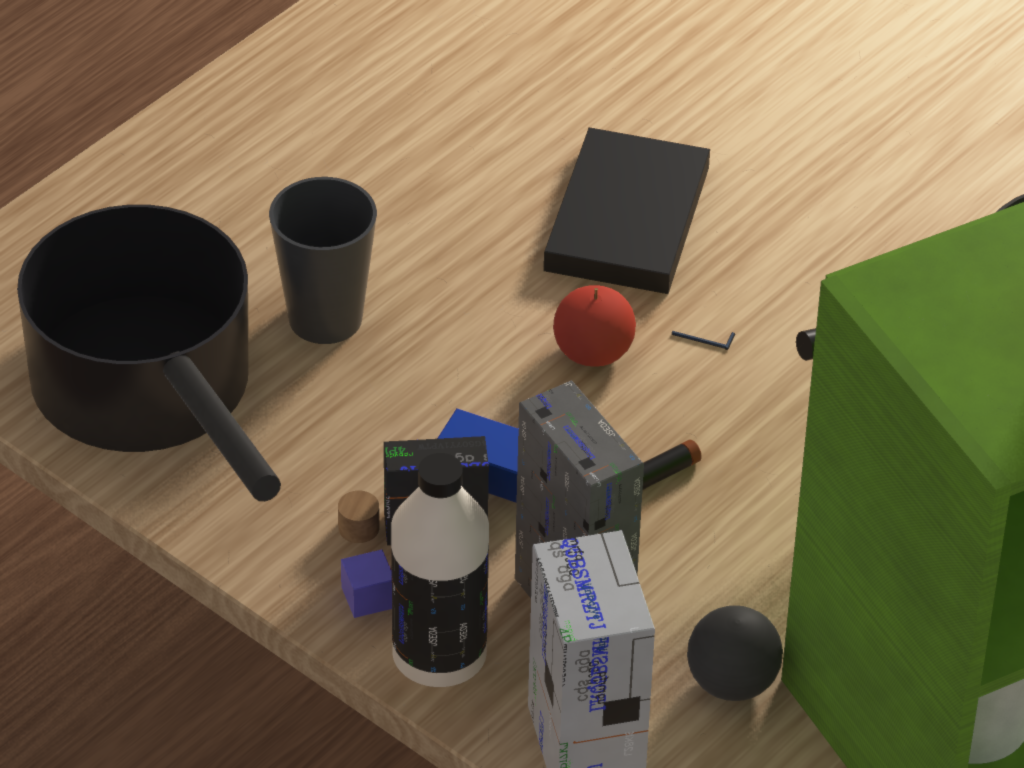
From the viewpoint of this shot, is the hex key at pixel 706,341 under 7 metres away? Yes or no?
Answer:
yes
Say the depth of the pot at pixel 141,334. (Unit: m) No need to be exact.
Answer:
It's about 3.0 metres away.
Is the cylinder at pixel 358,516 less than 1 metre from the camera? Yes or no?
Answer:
no
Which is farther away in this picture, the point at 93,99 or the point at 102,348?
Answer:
The point at 93,99 is further.
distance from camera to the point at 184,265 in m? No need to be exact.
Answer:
It's about 3.0 metres away.
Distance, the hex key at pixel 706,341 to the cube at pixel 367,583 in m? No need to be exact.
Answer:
Around 0.4 metres, point to point.
